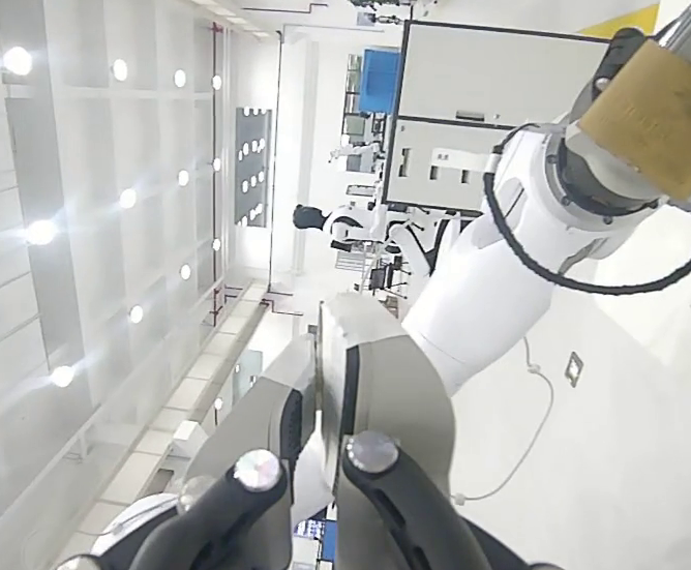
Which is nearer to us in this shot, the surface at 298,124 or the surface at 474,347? The surface at 474,347
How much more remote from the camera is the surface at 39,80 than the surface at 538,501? Around 1.48 metres
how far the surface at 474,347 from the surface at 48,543 Around 5.08 metres
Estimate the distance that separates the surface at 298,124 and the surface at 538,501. Around 5.38 metres
